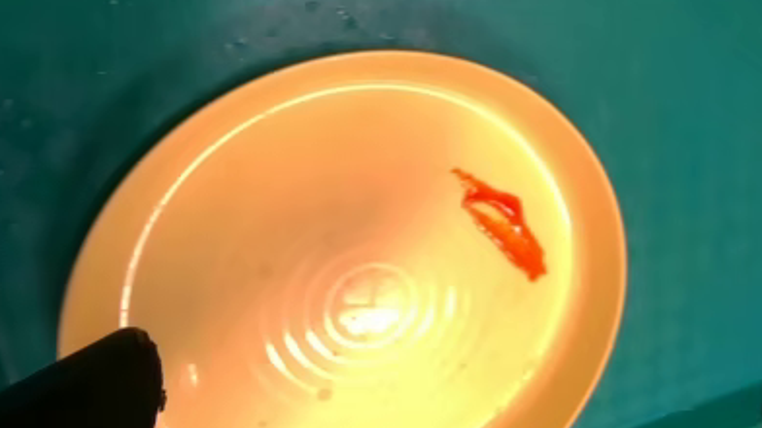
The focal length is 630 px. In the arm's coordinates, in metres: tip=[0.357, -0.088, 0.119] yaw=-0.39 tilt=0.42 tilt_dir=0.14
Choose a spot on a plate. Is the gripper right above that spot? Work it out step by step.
Plate: pixel (346, 294)
Going straight down, the gripper lands at: (325, 156)
Offset right in the picture ≈ 0.005 m
Offset up in the picture ≈ -0.051 m
Picture right, in the arm's axes = (cos(yaw), sin(yaw)) = (cos(-0.39), sin(-0.39)) = (0.925, -0.380)
Picture up, in the arm's axes = (-sin(yaw), cos(yaw)) = (0.380, 0.925)
Move = offset right × picture right + offset up × picture up = 0.005 × (0.925, -0.380) + (-0.051) × (0.380, 0.925) = (-0.015, -0.049) m
Target = tip + move = (0.357, -0.088) + (-0.015, -0.049) = (0.342, -0.137) m
Distance to move = √((-0.015)² + (-0.049)²) = 0.051 m
Lined up (within 0.02 m)? 0.051 ≥ 0.02, so no
